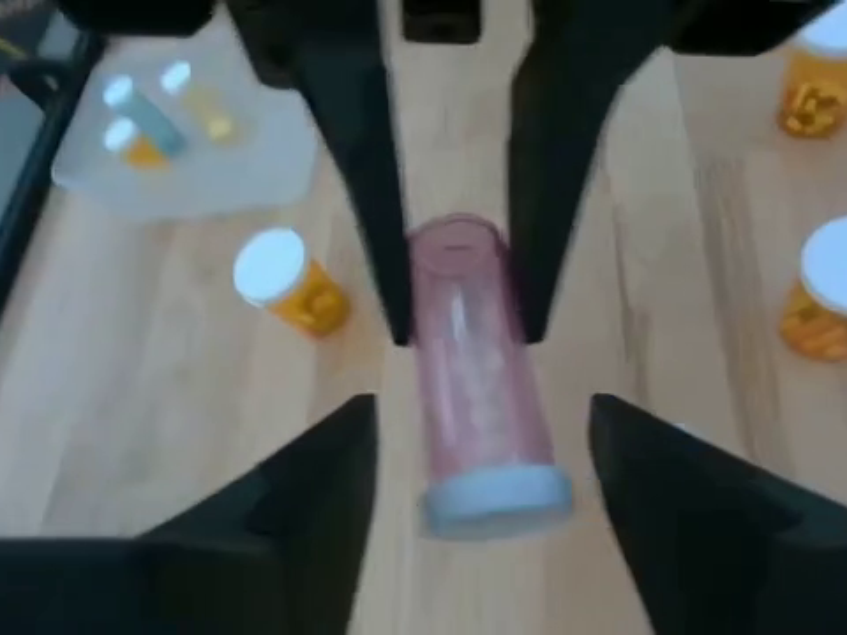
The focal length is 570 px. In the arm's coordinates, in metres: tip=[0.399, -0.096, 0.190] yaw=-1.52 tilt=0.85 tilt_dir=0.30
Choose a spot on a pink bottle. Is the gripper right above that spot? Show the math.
Pink bottle: pixel (498, 494)
Going straight down, the gripper lands at: (488, 422)
Error right in the picture ≈ 0.004 m
Error up in the picture ≈ -0.017 m
Picture right, in the arm's axes = (cos(yaw), sin(yaw)) = (cos(-1.52), sin(-1.52)) = (0.051, -0.999)
Picture up, in the arm's axes = (-sin(yaw), cos(yaw)) = (0.999, 0.051)
Move = error right × picture right + error up × picture up = 0.004 × (0.051, -0.999) + (-0.017) × (0.999, 0.051) = (-0.017, -0.005) m
New position = tip + move = (0.399, -0.096) + (-0.017, -0.005) = (0.382, -0.101) m
Length of the move = √((-0.017)² + (-0.005)²) = 0.018 m
Lined up (within 0.02 m)? 0.018 < 0.02, so yes
